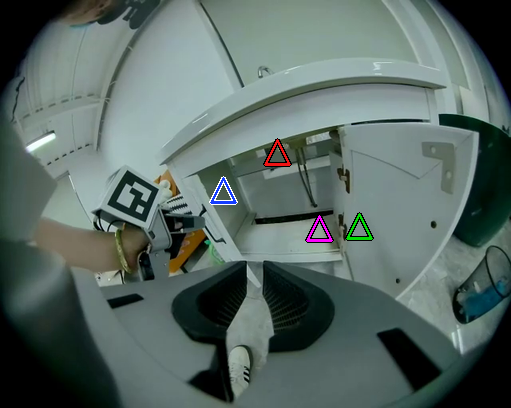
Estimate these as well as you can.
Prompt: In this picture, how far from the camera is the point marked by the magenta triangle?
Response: ~55.2 cm

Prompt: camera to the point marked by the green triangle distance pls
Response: ~23.2 cm

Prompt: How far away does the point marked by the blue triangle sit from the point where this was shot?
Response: ~71.0 cm

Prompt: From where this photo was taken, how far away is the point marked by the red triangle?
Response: ~71.6 cm

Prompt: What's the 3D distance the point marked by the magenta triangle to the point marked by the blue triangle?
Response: ~57.0 cm

